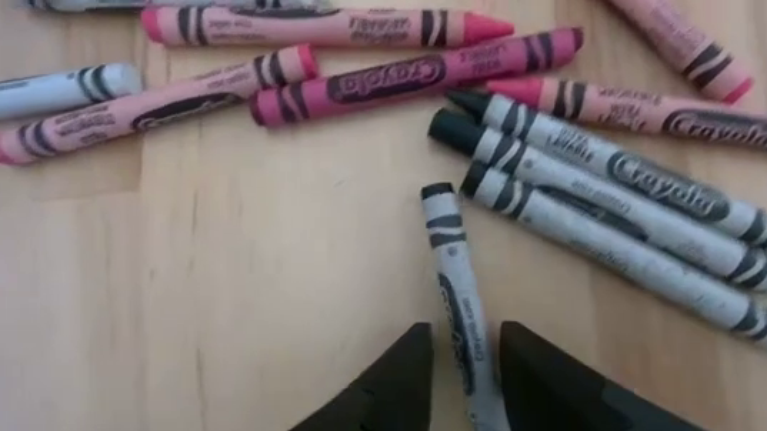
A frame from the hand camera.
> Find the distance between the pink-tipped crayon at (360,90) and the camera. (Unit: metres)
0.108
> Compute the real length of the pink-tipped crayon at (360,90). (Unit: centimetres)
7.9
